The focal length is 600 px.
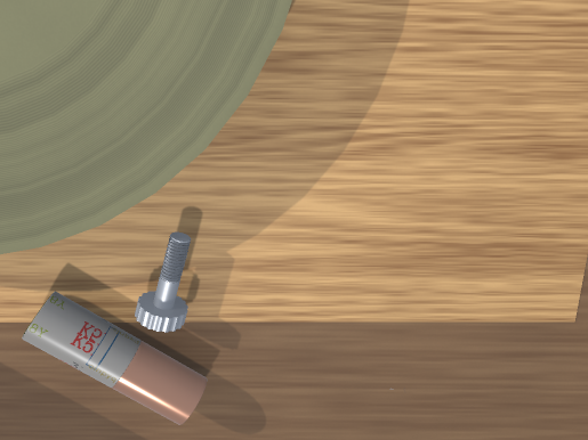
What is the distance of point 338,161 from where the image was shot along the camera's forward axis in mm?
221

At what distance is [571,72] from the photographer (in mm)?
209

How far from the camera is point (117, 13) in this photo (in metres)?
0.20

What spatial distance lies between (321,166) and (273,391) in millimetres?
102

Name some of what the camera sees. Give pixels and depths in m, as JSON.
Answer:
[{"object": "bolt", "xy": [164, 301], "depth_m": 0.228}, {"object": "battery", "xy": [115, 358], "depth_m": 0.231}]

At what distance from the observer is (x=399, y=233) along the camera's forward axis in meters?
0.23

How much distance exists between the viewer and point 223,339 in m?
0.25

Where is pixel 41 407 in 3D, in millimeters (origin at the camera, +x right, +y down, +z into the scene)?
(-109, 81, 264)

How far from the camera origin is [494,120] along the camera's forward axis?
215mm

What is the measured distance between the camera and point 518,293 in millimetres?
241

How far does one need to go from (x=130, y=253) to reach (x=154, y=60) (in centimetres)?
7.8

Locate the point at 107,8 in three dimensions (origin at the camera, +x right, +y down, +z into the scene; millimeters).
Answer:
(-61, -69, 198)

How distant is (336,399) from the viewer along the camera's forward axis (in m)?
0.26
